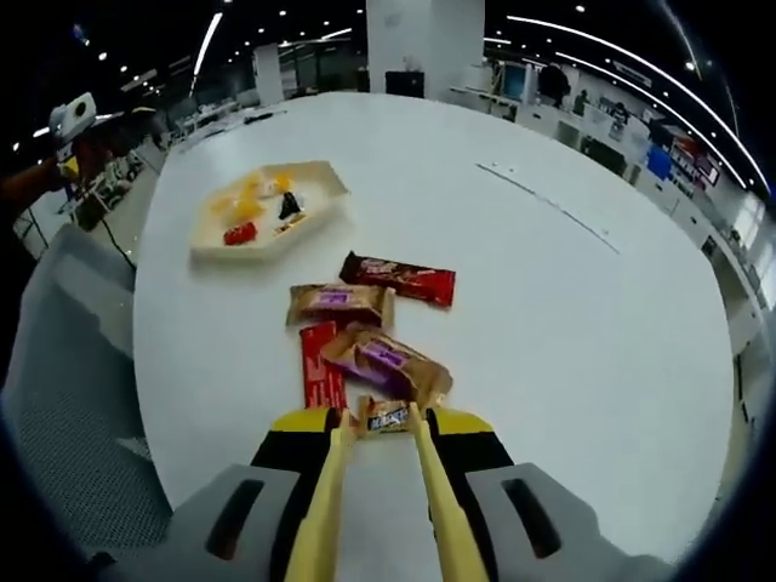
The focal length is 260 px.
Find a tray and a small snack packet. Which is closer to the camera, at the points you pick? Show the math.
Tray: at (319, 190), depth: about 32.0 cm
Small snack packet: at (343, 303), depth: about 18.4 cm
Compare the depths: 18.4 < 32.0
Closer to the camera: small snack packet
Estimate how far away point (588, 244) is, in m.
0.263
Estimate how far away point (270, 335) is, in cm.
19.0
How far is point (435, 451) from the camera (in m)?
0.072
